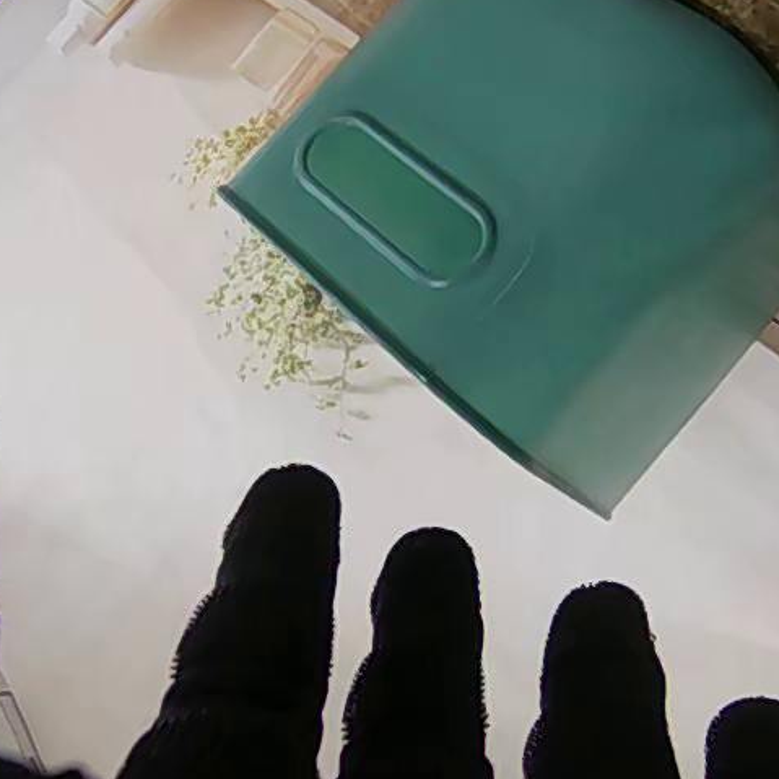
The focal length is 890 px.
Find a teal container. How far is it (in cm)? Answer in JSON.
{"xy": [524, 182], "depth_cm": 27.8}
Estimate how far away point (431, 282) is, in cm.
27.8
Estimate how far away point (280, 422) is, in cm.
75.4
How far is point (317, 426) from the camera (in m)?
0.735
